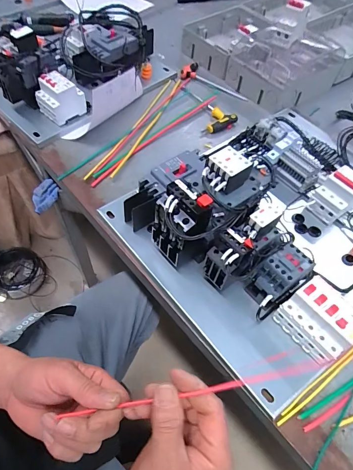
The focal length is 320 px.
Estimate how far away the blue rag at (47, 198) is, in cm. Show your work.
Endpoints: (34, 208), (57, 184)
Physical span ≈ 7.9 cm
Apparent span = √((57 − 34)² + (208 − 184)²) = 33 px
Depth = focal length × physical span / apparent span = 320 × 7.9 / 33 = 76.6 cm
